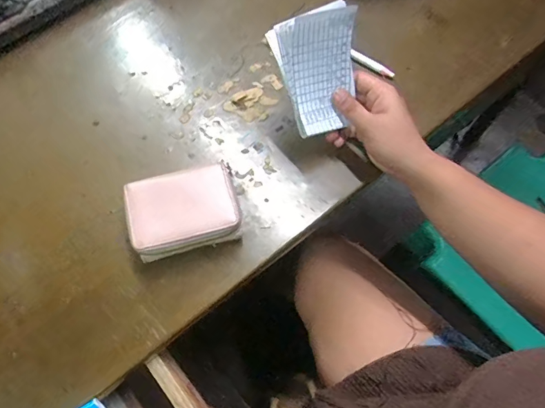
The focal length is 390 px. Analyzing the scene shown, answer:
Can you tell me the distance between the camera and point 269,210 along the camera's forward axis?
43.0 centimetres

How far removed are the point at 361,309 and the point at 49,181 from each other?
42.5 centimetres

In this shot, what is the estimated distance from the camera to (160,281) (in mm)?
389

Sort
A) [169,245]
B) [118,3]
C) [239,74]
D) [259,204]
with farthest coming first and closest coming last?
[118,3] > [239,74] > [259,204] > [169,245]

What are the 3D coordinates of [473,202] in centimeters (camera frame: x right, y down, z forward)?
(19.1, 0.0, 39.1)

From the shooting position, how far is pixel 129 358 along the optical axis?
356 millimetres

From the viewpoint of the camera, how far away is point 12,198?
0.43 metres

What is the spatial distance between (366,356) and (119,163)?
385 mm

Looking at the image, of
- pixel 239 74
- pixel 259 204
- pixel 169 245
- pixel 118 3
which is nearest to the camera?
pixel 169 245

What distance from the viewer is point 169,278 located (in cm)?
39.1

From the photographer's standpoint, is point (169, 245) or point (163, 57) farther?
point (163, 57)

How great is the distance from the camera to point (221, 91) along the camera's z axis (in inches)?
19.79

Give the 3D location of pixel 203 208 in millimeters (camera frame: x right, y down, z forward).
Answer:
(-69, 5, 388)

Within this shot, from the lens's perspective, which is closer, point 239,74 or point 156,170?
point 156,170

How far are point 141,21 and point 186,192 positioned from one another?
30.3 cm

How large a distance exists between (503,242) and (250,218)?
24.5 centimetres

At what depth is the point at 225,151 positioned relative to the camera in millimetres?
460

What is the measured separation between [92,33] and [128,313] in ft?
1.33

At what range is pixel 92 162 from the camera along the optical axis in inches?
18.02

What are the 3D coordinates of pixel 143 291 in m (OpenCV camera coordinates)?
(-0.131, 0.089, 0.385)

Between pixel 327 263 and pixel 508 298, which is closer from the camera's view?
pixel 508 298

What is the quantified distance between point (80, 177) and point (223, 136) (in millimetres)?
174

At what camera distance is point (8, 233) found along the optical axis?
0.41 meters
